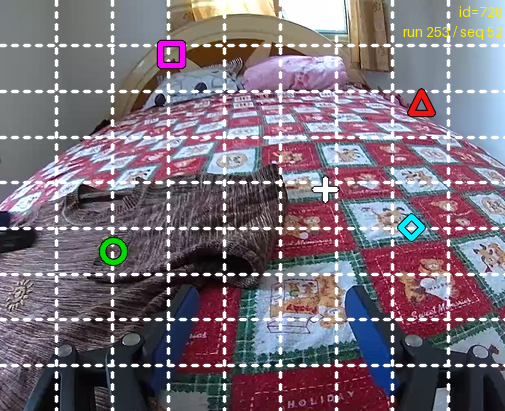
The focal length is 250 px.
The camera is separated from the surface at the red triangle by 1.536 m.
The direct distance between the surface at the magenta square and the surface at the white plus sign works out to 1.674 m.
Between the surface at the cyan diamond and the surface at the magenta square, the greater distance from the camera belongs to the surface at the magenta square.
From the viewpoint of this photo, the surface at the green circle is 0.230 m away.
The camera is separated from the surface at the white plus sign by 0.304 m.
